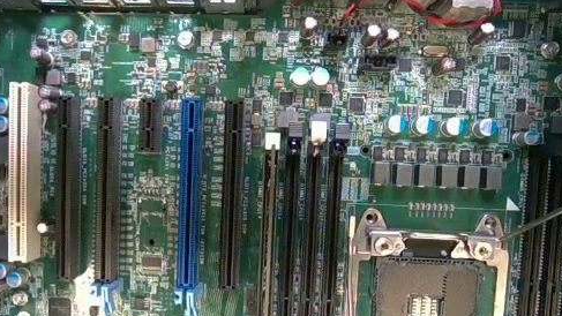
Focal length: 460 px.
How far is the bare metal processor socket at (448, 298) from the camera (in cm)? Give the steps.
Real span ~ 6.5 cm
Endpoints: (371, 294), (505, 301)
Apparent span = sqrt((505 - 371)**2 + (301 - 294)**2) = 134 px
Distance from the camera = focal length * real span / apparent span = 460 * 6.5 / 134 = 22.3 cm
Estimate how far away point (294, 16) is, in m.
0.214
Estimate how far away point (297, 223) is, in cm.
21.8
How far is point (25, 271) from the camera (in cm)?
22.9
